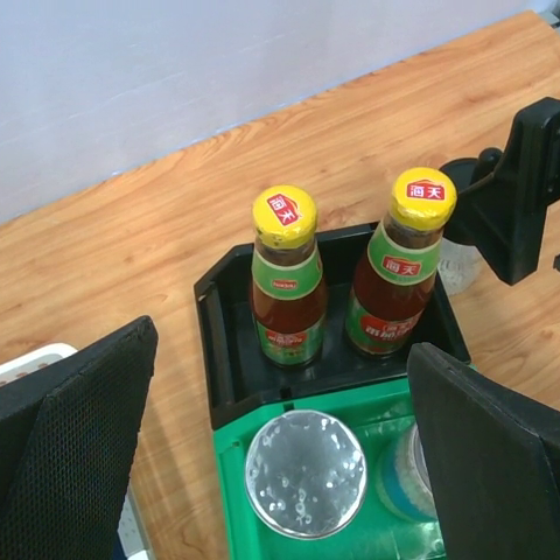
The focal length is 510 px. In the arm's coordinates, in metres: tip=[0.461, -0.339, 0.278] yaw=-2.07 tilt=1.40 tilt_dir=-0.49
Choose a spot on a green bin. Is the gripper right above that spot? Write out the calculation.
Green bin: pixel (230, 478)
Going straight down, the gripper lands at: (289, 435)
Offset right in the picture ≈ -0.043 m
Offset up in the picture ≈ -0.002 m
Picture right, in the arm's axes = (cos(yaw), sin(yaw)) = (cos(-2.07), sin(-2.07)) = (-0.479, -0.878)
Picture up, in the arm's axes = (-sin(yaw), cos(yaw)) = (0.878, -0.479)
Move = offset right · picture right + offset up · picture up = -0.043 · (-0.479, -0.878) + (-0.002) · (0.878, -0.479) = (0.019, 0.039) m
Goal = tip + move = (0.461, -0.339) + (0.019, 0.039) = (0.480, -0.300) m
Length of the move = √(0.019² + 0.039²) = 0.043 m
Lined up (within 0.02 m)? 0.043 ≥ 0.02, so no
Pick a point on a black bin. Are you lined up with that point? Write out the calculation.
Black bin: pixel (215, 338)
Going straight down, the gripper lands at: (289, 435)
Offset right in the picture ≈ -0.061 m
Offset up in the picture ≈ 0.100 m
Picture right, in the arm's axes = (cos(yaw), sin(yaw)) = (cos(-2.07), sin(-2.07)) = (-0.479, -0.878)
Picture up, in the arm's axes = (-sin(yaw), cos(yaw)) = (0.878, -0.479)
Move = offset right · picture right + offset up · picture up = -0.061 · (-0.479, -0.878) + 0.100 · (0.878, -0.479) = (0.117, 0.006) m
Goal = tip + move = (0.461, -0.339) + (0.117, 0.006) = (0.578, -0.333) m
Length of the move = √(0.117² + 0.006²) = 0.117 m
Lined up (within 0.02 m)? 0.117 ≥ 0.02, so no
